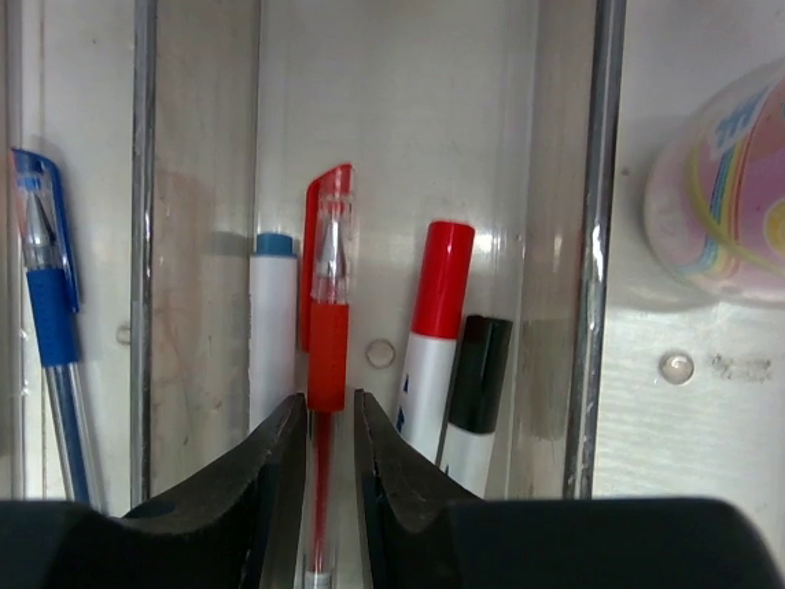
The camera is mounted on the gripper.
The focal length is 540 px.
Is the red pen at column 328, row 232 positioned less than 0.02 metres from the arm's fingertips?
No
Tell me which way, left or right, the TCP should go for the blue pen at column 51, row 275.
Left
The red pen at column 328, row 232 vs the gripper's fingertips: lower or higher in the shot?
Higher
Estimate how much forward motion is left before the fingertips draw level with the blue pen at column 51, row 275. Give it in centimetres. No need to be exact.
3 centimetres
